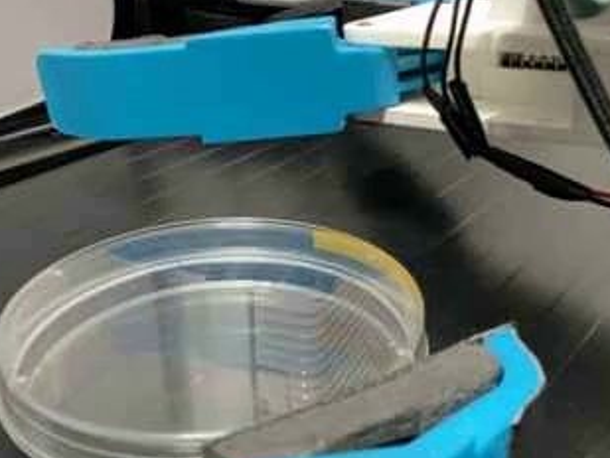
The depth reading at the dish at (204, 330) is 230 mm.
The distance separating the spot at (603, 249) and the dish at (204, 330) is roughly 142 mm.
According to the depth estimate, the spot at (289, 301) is 241 mm from the camera.
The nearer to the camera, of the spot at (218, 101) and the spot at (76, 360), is the spot at (76, 360).
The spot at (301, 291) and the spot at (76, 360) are 62 mm apart.
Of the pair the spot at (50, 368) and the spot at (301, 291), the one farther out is the spot at (301, 291).
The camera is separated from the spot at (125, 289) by 236 mm.
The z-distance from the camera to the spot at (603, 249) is 292 mm.
